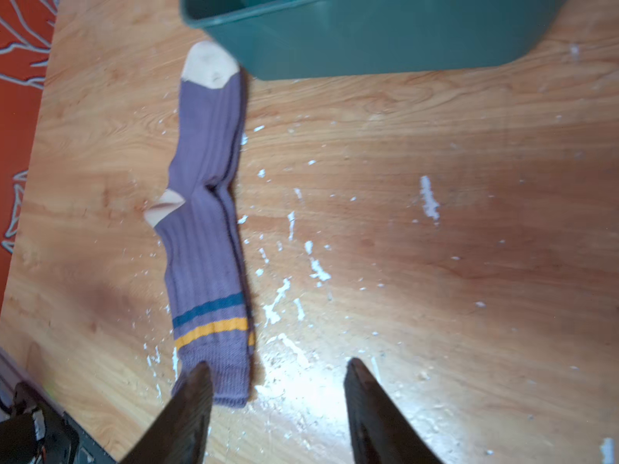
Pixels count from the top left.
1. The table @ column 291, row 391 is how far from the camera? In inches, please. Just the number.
8.1
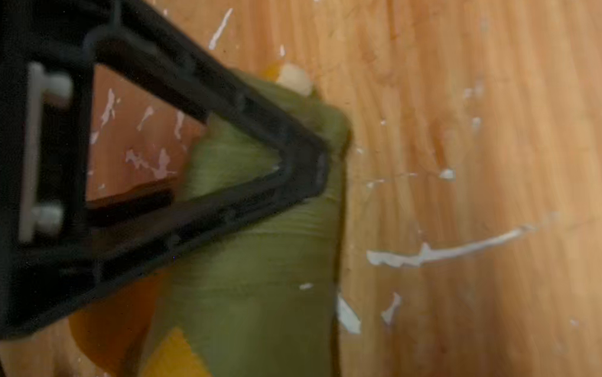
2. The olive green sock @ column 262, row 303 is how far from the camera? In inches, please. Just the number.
4.3
